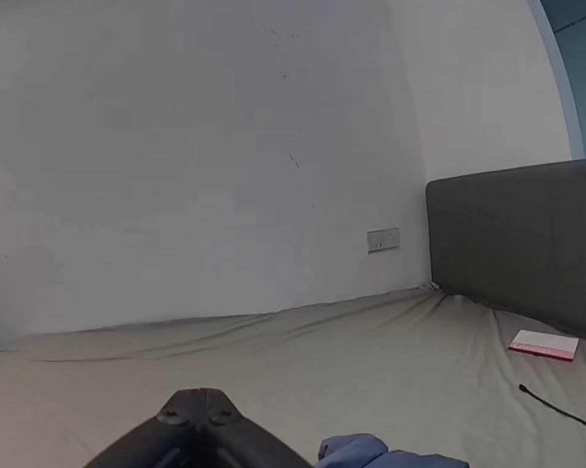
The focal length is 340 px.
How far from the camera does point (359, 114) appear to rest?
5.114ft

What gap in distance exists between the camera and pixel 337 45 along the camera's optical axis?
152.5cm

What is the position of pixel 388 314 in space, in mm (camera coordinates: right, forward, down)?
(388, 1321, 309)

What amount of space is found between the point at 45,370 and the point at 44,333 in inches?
18.51

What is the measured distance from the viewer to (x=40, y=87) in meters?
1.162

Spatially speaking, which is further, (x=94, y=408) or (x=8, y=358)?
(x=8, y=358)

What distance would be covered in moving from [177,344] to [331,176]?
960 mm

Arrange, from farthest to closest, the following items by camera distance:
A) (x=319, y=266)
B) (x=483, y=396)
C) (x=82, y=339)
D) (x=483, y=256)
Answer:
(x=319, y=266), (x=483, y=256), (x=82, y=339), (x=483, y=396)

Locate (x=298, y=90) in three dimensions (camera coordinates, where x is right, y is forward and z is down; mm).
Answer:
(51, 1478, -648)

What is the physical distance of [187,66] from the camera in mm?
1344

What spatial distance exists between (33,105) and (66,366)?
1.173 metres

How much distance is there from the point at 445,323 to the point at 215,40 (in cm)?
148.9

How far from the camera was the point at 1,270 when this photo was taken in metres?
1.144

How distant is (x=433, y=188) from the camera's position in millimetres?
1543

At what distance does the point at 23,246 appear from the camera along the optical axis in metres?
1.175

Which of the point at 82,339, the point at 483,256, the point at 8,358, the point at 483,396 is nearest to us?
the point at 483,396

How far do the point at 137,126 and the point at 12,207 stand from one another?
69.3cm

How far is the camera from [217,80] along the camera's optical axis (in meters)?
1.380

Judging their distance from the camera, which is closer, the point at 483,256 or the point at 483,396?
the point at 483,396

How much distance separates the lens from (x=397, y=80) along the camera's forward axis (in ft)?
5.293

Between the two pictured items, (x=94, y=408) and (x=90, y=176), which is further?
(x=90, y=176)

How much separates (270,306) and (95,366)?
30.58 inches

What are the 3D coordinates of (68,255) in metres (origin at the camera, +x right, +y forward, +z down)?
(-0.955, 1.236, 0.092)
